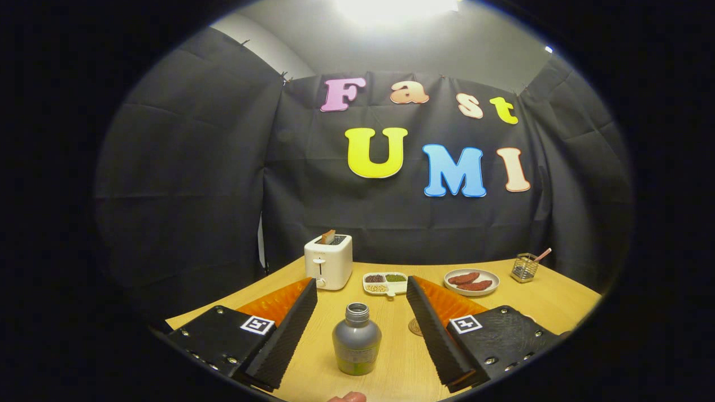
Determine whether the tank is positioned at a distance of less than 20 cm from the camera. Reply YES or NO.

I can't tell, because I don't see any tank.

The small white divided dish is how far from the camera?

52.6 cm

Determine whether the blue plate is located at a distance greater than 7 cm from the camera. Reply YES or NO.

I don't see any blue plate in this image.

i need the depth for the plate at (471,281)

47.1 cm

